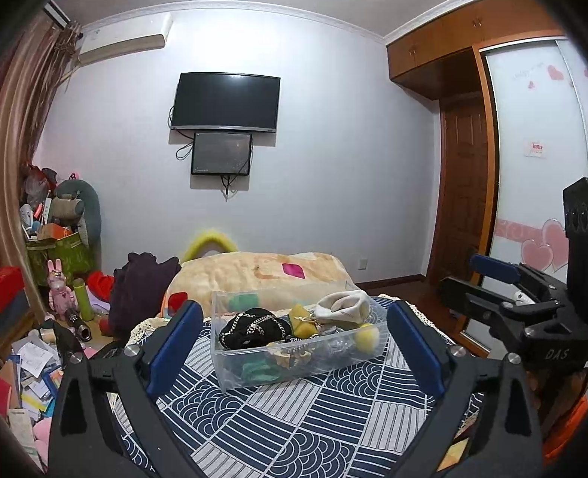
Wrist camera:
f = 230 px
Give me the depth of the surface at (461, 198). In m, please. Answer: 1.76
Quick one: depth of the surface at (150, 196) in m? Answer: 1.37
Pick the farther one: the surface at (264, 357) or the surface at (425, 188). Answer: surface at (425, 188)
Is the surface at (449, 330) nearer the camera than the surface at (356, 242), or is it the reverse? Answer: surface at (449, 330)
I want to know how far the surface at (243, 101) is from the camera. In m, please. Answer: 1.35
